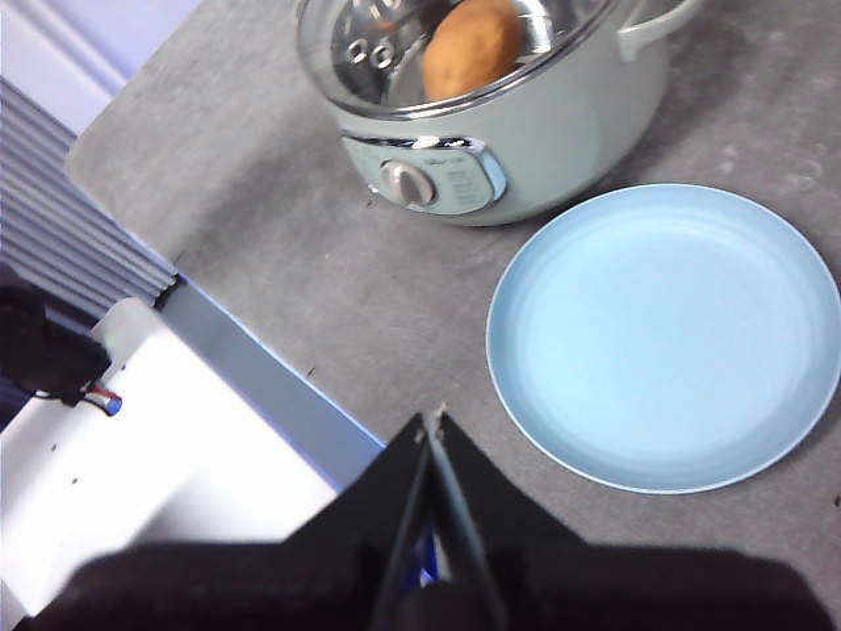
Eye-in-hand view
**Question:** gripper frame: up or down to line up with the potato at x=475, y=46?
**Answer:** up

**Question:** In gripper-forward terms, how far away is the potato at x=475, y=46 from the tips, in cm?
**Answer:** 33.2

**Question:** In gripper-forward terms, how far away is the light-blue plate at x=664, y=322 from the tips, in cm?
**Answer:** 23.1

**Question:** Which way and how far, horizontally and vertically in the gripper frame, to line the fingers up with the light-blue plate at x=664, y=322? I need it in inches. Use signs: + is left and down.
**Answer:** -5.8, 2.7

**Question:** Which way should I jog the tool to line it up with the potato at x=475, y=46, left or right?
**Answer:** right

